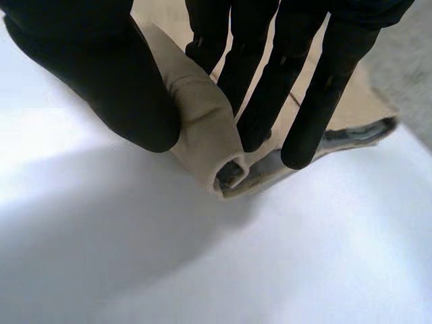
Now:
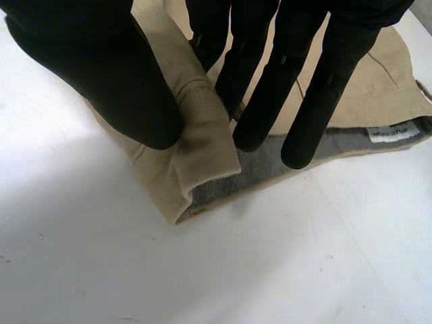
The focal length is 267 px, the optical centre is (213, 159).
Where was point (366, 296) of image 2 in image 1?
out of view
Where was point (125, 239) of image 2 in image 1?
out of view
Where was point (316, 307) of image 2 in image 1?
out of view
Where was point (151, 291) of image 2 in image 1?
out of view
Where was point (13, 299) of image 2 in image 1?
out of view
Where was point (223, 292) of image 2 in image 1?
out of view
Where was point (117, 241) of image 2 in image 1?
out of view
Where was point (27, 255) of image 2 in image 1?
out of view
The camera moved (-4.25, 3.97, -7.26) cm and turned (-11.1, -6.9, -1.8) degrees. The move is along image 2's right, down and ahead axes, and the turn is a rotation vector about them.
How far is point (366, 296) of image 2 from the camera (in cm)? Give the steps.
Same point in image 1: out of view, so can't triangulate
Depth ≈ 19.6 cm
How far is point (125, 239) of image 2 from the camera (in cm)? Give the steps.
Same point in image 1: out of view, so can't triangulate
Depth ≈ 14.0 cm
